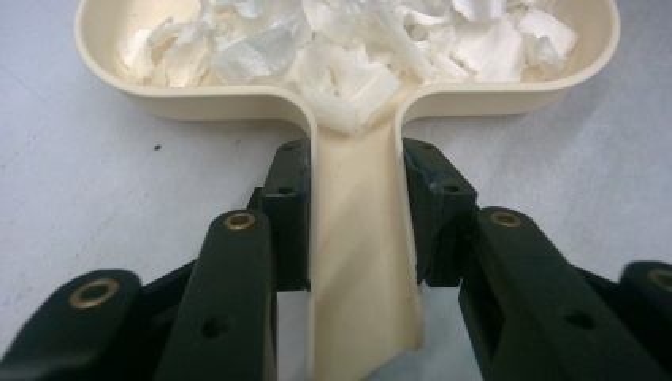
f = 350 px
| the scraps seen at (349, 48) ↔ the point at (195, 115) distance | 5 cm. |
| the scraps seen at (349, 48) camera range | 11 cm. |
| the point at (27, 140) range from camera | 13 cm. |
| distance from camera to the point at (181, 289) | 7 cm. |
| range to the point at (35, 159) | 13 cm. |
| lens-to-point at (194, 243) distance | 12 cm. |
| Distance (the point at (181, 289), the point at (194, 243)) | 5 cm. |
